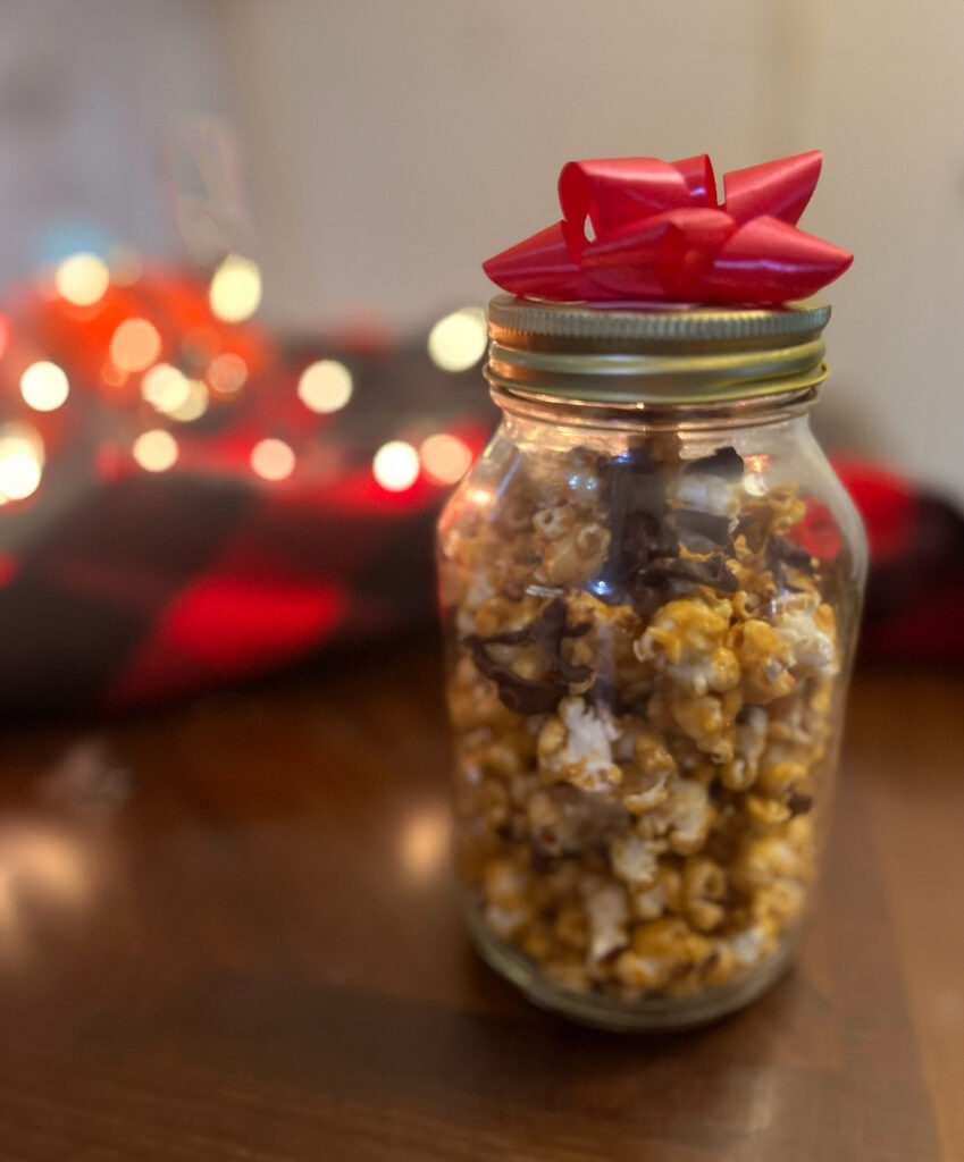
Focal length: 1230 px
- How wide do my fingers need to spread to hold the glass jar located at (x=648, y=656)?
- 91 mm
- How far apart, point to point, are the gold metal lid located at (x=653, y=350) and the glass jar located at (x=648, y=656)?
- 65 mm
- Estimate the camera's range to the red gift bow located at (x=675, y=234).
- 250 mm
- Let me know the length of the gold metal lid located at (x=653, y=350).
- 69 mm
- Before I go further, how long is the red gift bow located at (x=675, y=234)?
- 78 mm
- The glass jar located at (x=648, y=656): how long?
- 164 mm
